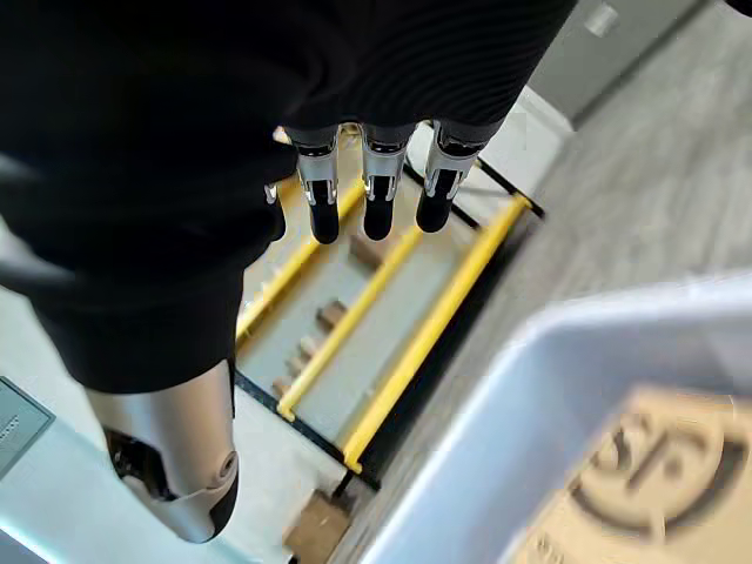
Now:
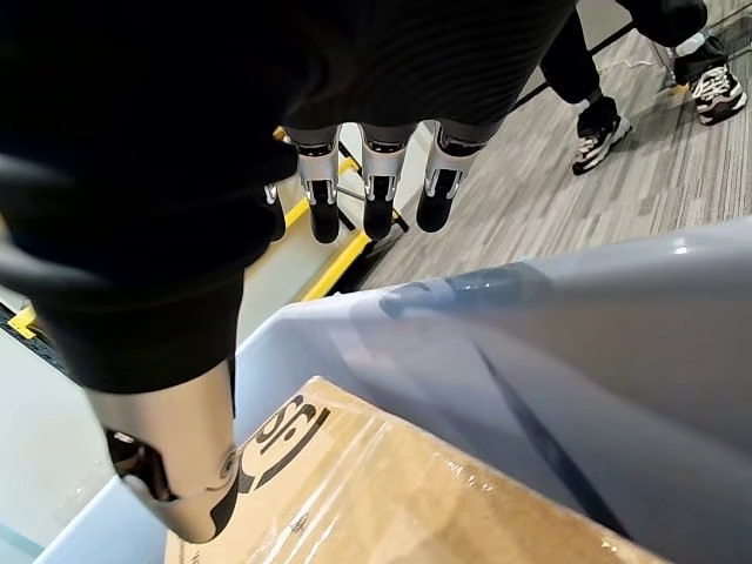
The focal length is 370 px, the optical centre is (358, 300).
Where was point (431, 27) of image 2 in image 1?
on the gripper
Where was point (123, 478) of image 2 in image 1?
on the gripper
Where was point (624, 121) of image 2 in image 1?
out of view
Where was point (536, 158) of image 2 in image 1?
[715, 96]
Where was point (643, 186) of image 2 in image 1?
out of view
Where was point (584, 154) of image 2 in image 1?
out of view
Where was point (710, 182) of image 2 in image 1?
out of view
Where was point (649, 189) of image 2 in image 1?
out of view
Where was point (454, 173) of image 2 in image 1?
on the gripper
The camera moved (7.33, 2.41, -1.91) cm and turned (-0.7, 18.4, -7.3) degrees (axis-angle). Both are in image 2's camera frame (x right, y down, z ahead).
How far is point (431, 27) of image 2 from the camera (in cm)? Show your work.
In image 1: it moves with the camera, so can't triangulate
Depth ≈ 6.5 cm
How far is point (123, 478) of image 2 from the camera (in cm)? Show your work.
In image 1: it moves with the camera, so can't triangulate
Depth ≈ 7.7 cm
